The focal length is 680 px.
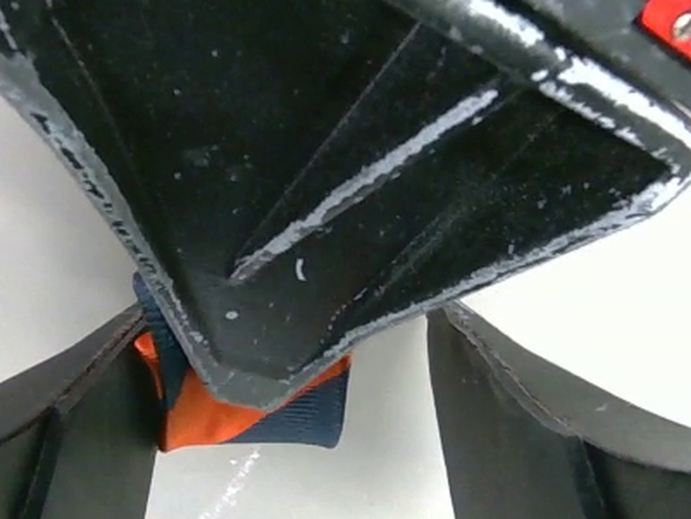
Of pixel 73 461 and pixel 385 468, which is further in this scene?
pixel 385 468

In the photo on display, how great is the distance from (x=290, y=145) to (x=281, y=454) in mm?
115

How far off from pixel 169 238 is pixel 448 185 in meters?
0.03

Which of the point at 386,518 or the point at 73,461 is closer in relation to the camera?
the point at 73,461

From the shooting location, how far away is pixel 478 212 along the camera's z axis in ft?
0.26

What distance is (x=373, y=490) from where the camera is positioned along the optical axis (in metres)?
0.17

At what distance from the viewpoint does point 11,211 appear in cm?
15.3

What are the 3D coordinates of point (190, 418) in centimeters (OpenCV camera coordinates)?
(-2.8, 2.9, 12.1)

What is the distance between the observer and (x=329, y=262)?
0.08 m

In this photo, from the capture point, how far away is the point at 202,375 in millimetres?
102

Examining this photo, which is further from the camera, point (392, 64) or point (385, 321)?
point (385, 321)

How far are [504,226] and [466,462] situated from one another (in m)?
0.06

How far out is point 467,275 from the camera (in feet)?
0.27

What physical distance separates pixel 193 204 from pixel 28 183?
0.318 feet

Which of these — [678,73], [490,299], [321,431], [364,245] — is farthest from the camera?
[490,299]

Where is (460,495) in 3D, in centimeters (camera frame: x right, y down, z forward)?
(2.0, 4.2, 12.3)

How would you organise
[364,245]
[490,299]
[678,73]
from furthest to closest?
[490,299] → [364,245] → [678,73]

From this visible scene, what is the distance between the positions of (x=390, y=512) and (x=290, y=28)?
0.14 m

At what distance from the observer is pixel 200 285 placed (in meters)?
0.09

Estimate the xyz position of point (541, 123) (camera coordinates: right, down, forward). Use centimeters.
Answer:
(2.0, -1.4, 7.0)

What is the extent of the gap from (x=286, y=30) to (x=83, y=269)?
11.5 centimetres

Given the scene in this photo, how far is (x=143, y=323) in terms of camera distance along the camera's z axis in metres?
0.12

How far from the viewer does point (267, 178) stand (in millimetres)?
73
